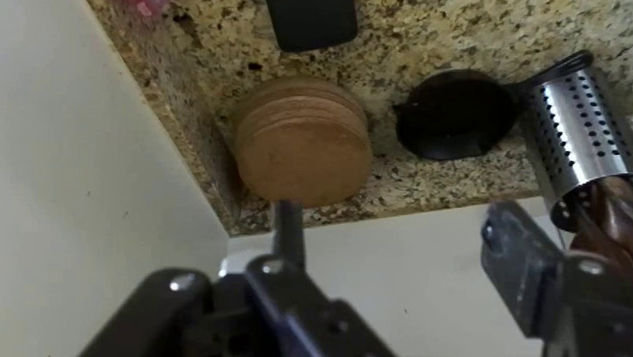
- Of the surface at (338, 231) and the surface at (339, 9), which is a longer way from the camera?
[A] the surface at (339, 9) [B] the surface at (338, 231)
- B
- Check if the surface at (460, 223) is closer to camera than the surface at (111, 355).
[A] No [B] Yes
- A
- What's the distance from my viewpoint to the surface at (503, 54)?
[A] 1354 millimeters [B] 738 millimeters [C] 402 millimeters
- B
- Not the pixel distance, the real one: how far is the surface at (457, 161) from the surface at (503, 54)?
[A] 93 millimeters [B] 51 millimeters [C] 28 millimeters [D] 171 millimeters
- D
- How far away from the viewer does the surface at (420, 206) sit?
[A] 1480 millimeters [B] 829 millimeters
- B
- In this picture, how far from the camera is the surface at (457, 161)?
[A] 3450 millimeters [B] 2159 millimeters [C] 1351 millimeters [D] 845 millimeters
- D
